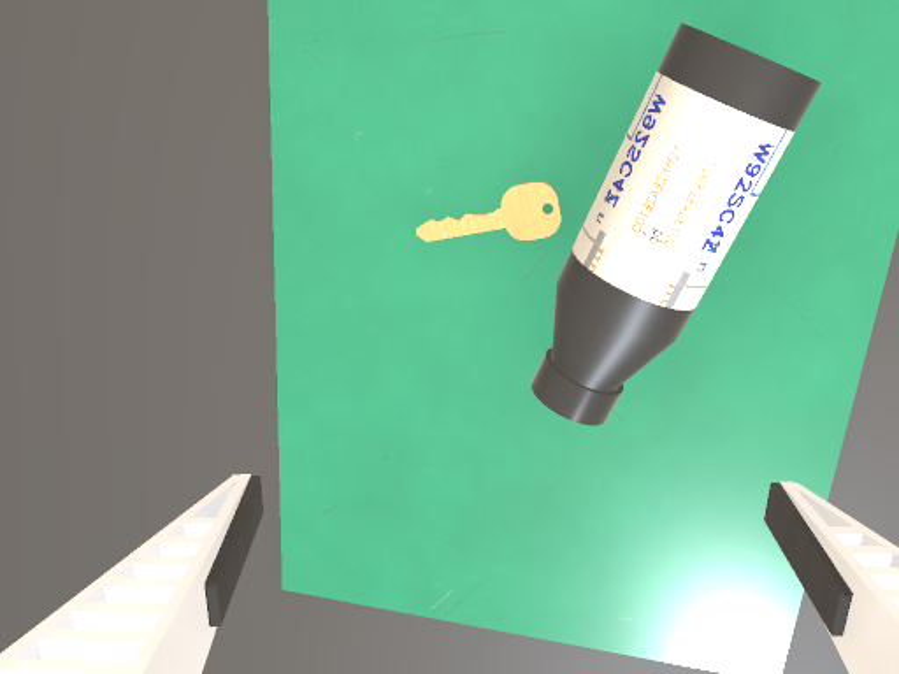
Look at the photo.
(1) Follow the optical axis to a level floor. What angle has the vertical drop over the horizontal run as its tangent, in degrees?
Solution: 66 deg
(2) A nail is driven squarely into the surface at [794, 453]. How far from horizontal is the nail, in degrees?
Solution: 90 deg
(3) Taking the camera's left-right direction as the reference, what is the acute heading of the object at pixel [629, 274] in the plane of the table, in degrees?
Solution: 68 deg
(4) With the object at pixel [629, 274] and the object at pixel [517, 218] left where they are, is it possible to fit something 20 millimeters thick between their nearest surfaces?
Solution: No
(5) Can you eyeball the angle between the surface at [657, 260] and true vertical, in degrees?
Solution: 86 deg
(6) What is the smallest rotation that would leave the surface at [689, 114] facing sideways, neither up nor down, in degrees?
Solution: 64 deg
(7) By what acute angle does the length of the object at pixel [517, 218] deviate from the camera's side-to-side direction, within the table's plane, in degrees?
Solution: 13 deg
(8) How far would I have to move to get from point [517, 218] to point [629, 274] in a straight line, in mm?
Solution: 59 millimeters
